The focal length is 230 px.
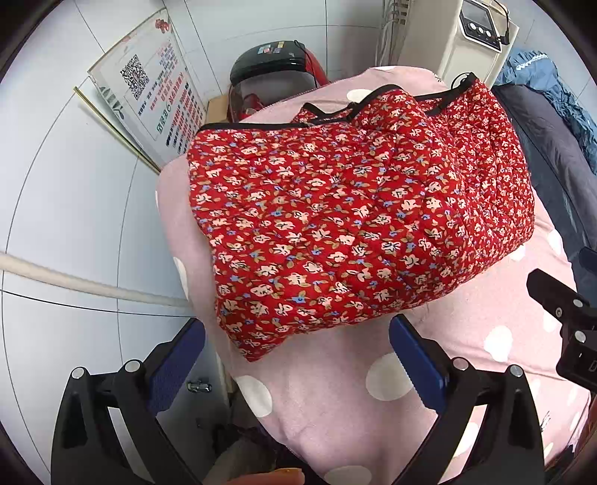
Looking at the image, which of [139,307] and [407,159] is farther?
[139,307]

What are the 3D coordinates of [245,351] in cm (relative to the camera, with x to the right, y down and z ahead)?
(-4.3, 8.3, 17.9)

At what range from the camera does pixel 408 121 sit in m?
0.166

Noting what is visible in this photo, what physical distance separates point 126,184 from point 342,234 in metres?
0.509

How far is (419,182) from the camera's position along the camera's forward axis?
162 mm

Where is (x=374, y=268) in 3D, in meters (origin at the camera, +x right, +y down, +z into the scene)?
(0.057, 0.011, 0.161)

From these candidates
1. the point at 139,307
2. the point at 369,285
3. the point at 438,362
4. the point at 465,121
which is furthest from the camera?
the point at 139,307

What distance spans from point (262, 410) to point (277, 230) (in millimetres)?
218

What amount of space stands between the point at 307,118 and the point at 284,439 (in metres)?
0.426

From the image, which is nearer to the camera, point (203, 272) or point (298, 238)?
point (298, 238)

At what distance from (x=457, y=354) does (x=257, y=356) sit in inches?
9.58

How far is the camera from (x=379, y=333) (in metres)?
0.237

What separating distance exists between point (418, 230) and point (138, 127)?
1.996ft

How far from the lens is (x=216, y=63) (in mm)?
705

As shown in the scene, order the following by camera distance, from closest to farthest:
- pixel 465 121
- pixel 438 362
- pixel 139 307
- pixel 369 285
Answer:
pixel 438 362 < pixel 369 285 < pixel 465 121 < pixel 139 307

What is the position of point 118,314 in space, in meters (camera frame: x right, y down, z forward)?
(-0.362, 0.125, 0.354)

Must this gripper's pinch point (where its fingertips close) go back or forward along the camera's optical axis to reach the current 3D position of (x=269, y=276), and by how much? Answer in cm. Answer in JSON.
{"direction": "forward", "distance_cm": 3.5}

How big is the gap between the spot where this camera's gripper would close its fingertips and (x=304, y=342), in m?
0.128

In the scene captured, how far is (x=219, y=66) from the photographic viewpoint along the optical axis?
0.723 m

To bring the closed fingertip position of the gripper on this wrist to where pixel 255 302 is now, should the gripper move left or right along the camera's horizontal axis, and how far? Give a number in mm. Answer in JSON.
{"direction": "left", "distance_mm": 30}

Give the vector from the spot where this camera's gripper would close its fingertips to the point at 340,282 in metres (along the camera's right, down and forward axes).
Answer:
(0.033, -0.013, 0.037)

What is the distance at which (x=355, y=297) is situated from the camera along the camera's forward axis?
0.557 feet

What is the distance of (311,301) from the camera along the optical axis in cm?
16.2

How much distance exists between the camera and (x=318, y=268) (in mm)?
166

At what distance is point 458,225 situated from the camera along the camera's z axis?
15.7cm

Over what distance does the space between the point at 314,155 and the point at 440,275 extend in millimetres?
152

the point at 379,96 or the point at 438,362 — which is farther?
the point at 379,96
